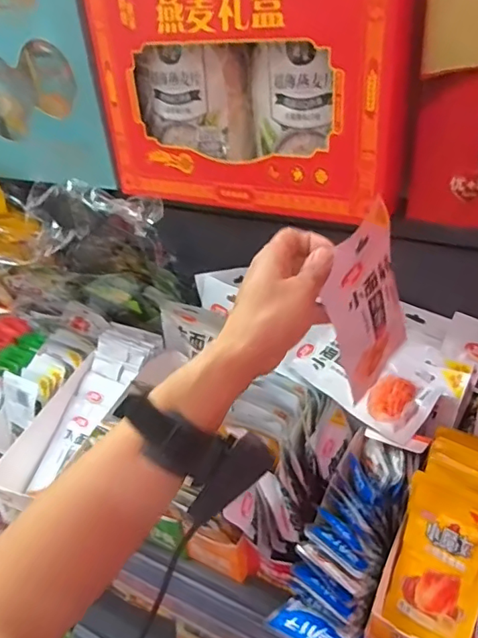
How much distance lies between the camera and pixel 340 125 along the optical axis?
20.72 inches

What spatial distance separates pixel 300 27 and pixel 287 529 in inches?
18.65

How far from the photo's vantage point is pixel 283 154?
0.581 m

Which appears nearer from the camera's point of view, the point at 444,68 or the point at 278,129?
the point at 444,68

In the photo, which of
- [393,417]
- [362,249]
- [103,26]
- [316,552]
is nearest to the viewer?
[362,249]

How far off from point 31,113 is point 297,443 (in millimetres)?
605

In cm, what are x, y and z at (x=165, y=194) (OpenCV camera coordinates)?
(-9.1, -15.6, 68.3)

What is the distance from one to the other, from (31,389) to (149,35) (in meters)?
0.438

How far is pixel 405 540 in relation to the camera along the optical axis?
482 millimetres

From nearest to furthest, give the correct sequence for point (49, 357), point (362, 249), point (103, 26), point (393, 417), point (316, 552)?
point (362, 249) < point (316, 552) < point (393, 417) < point (103, 26) < point (49, 357)

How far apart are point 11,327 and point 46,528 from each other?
0.577 meters

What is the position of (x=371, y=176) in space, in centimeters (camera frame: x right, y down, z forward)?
(13.3, -14.1, 52.7)

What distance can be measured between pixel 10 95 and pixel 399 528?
2.494ft

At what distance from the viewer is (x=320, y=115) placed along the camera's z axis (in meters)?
0.552

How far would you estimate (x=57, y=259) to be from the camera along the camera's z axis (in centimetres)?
82.1

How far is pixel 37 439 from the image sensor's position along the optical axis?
0.665 meters

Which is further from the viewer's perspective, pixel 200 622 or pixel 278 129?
pixel 200 622

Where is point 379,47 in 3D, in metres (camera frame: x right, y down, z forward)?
(0.126, -0.240, 0.478)

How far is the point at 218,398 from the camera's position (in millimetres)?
358

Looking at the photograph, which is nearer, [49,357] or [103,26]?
[103,26]

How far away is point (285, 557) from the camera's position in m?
0.492

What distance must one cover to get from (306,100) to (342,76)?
0.054 meters

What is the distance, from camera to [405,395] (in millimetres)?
577
